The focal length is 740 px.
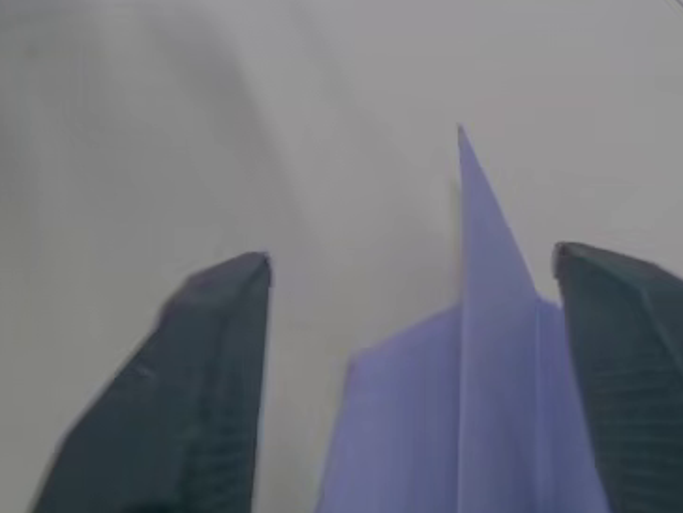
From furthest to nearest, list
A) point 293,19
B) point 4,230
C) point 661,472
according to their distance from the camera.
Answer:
1. point 293,19
2. point 4,230
3. point 661,472

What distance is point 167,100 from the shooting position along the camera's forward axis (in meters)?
0.212

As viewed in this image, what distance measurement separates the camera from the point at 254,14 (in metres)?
0.239

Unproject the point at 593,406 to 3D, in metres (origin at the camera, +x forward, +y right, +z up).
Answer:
(0.087, 0.029, -0.017)

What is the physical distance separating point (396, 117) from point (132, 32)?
0.087 meters

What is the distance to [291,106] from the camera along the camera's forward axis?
0.218 metres

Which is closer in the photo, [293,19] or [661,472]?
[661,472]

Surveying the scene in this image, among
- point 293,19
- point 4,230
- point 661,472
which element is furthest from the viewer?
point 293,19

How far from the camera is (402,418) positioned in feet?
0.475

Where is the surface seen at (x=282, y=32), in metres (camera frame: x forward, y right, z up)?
(0.237, -0.020, 0.073)

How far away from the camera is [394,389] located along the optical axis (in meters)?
0.150

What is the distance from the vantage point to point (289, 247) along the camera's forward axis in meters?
0.187

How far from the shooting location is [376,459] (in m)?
0.139

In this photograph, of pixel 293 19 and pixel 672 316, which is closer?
pixel 672 316

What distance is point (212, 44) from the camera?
228 millimetres

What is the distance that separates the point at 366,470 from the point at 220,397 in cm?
7.4

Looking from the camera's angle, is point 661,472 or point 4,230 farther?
point 4,230

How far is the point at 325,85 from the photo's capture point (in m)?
0.225

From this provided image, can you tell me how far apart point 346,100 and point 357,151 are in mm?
21

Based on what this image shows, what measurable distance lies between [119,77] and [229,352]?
0.529 ft

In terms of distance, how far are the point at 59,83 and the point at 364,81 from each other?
0.091m

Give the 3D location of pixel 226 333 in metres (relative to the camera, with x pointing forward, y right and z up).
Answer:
(0.075, -0.012, -0.008)

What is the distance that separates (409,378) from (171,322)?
83 mm
